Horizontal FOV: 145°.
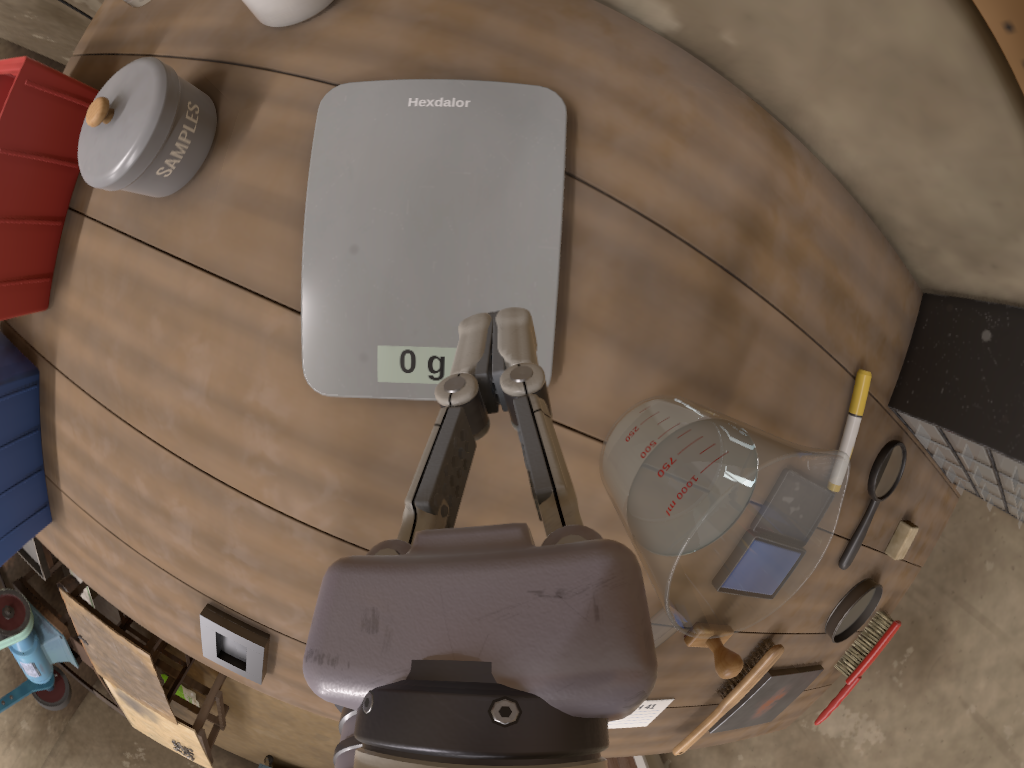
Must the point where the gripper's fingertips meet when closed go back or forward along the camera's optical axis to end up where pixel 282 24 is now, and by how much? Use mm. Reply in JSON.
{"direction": "forward", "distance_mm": 60}

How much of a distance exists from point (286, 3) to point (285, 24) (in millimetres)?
29

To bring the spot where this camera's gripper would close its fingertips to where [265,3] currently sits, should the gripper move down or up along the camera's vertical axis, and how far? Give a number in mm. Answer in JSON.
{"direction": "up", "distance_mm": 266}

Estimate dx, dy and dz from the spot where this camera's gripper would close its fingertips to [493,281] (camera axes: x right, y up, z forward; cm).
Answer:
(-0.7, 5.5, 11.9)

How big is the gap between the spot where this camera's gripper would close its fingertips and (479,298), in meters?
0.129

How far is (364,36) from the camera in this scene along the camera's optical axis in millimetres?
209

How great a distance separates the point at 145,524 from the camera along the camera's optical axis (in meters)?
0.278

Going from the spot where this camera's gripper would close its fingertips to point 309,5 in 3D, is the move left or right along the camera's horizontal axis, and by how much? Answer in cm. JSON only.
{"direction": "left", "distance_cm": 14.8}

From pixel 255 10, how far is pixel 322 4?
0.054 metres

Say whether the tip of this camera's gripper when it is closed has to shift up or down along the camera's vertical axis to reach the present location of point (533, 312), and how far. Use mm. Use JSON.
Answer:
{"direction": "up", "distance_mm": 36}

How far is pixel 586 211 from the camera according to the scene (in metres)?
0.260

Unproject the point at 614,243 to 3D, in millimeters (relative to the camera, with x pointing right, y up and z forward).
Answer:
(72, 99, 267)

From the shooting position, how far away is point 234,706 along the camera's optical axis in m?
1.411

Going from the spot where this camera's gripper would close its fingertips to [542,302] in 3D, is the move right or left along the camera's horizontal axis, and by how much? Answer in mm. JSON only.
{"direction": "right", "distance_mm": 24}

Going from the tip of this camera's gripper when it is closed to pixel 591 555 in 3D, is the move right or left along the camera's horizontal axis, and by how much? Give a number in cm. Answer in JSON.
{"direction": "right", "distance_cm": 1.6}

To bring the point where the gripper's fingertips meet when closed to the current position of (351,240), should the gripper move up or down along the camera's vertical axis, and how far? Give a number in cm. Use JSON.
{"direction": "up", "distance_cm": 8.2}

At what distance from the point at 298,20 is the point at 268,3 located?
35mm

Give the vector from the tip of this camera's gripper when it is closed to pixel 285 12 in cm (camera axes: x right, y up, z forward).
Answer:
(-16.5, 27.0, 4.7)

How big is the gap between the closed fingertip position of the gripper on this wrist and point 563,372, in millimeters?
161

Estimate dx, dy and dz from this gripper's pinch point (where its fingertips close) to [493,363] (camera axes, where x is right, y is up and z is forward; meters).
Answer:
(-0.001, -0.004, -0.017)
